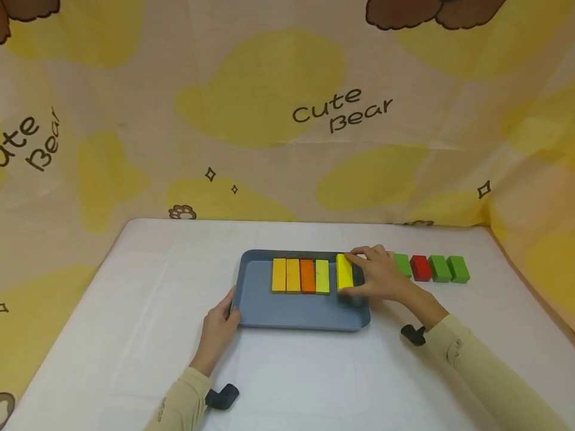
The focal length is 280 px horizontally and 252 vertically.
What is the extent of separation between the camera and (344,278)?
1.898 feet

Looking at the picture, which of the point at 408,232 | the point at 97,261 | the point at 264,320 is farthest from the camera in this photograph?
the point at 408,232

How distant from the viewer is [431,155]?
59.0cm

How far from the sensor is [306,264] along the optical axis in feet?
2.149

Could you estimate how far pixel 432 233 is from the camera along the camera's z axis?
0.739 meters

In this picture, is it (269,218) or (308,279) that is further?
(269,218)

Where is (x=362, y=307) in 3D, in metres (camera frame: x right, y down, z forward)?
(0.156, 0.211, 0.592)

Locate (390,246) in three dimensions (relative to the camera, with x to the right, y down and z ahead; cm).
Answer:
(24.9, 8.5, 69.4)

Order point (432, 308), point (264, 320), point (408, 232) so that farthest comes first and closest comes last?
point (408, 232), point (264, 320), point (432, 308)

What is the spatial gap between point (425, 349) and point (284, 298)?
0.275 metres

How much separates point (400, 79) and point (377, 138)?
0.121 m

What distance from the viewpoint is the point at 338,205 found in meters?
0.715

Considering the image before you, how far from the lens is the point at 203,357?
0.471 metres

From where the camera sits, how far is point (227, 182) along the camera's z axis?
0.675 metres

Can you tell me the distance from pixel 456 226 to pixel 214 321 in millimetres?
650

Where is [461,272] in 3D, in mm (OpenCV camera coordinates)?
(380, 138, 628)

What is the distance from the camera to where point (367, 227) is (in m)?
0.769

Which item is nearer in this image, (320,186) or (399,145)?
(399,145)

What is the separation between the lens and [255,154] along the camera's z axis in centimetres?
60.9

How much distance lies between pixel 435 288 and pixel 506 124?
39.0 centimetres

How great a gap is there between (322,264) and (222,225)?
11.52 inches

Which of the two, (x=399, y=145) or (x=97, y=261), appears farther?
(x=97, y=261)

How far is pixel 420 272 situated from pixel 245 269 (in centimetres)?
39.7
